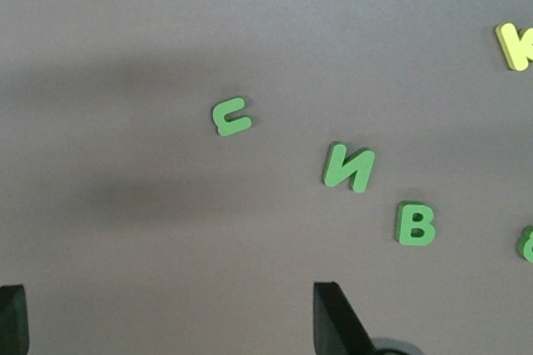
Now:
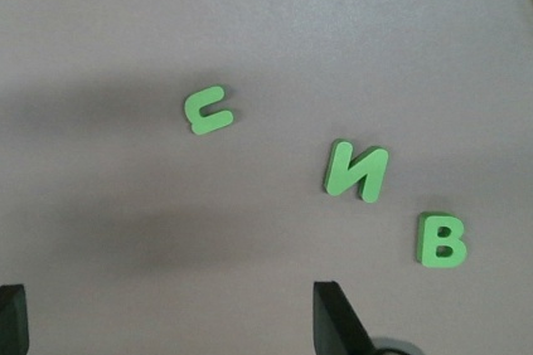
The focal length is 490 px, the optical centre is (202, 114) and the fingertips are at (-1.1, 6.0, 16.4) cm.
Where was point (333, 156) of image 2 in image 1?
[330, 156]
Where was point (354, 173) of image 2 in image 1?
[347, 169]
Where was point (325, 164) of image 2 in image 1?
[324, 161]
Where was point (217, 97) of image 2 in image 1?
[239, 106]
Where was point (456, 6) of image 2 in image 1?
[433, 37]
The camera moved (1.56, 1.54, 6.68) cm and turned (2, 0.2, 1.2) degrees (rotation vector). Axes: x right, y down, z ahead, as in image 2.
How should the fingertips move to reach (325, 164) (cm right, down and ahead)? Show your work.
In image 1: (324, 161)
Lens distortion: small
Without the rotation = (324, 161) rotated by (-2, -0.2, -1.2) degrees = (324, 176)
Shift in y = 176 - 164 = 12 px
Pixels from centre = 176 - 114 = 62 px
Depth = (focal length * move down - pixels from centre * move ahead) / shift = (490 * 1.54 - 62 * 6.68) / 12 = (754.6 - 414.16) / 12 = 340.44 / 12 = 28.4 cm
Right of the camera = (x - centre x) * depth / focal length = (325 - 202) * 28.4 / 490 = 7.1 cm
Down from the camera = (y - centre y) * depth / focal length = (164 - 114) * 28.4 / 490 = 2.9 cm
From the fingertips = (right, down, depth) - fingertips = (7.1, 2.9, 28.4) - (-1.1, 6.0, 16.4) = (8.2, -3.1, 12.0) cm
If I closed now, would that point be between the fingertips? no
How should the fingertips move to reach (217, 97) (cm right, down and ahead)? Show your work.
In image 1: (239, 106)
Lens distortion: small
Without the rotation = (239, 106) rotated by (-2, -0.2, -1.2) degrees = (237, 122)
Shift in y = 122 - 97 = 25 px
Pixels from centre = 122 - 114 = 8 px
Depth = (focal length * move down - pixels from centre * move ahead) / shift = (490 * 1.54 - 8 * 6.68) / 25 = (754.6 - 53.44) / 25 = 701.16 / 25 = 28.0 cm
Right of the camera = (x - centre x) * depth / focal length = (217 - 202) * 28.0 / 490 = 0.9 cm
Down from the camera = (y - centre y) * depth / focal length = (97 - 114) * 28.0 / 490 = -1.0 cm
From the fingertips = (right, down, depth) - fingertips = (0.9, -1.0, 28.0) - (-1.1, 6.0, 16.4) = (2.0, -7.0, 11.6) cm
If I closed now, would that point be between the fingertips? no
